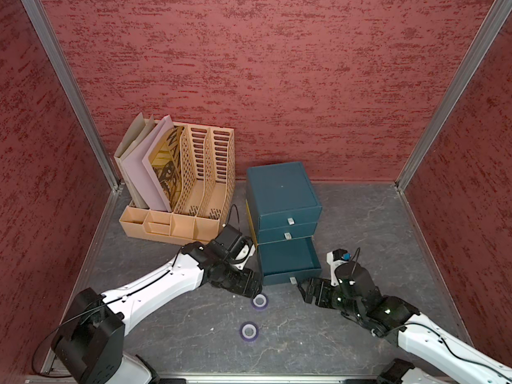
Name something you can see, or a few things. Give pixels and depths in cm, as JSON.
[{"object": "purple tape roll", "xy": [249, 331], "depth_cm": 85.7}, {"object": "grey-beige folder", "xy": [139, 131], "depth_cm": 94.7}, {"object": "yellow patterned book", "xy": [167, 158], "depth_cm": 99.1}]
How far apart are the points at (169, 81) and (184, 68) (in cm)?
6.6
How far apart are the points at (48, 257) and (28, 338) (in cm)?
21.2
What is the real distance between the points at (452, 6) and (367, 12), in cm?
21.9
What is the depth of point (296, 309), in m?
0.90
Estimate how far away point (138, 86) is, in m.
0.96
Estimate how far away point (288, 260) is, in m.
1.00
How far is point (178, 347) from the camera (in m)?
0.83
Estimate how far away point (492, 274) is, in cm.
82.0
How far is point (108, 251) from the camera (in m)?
1.04
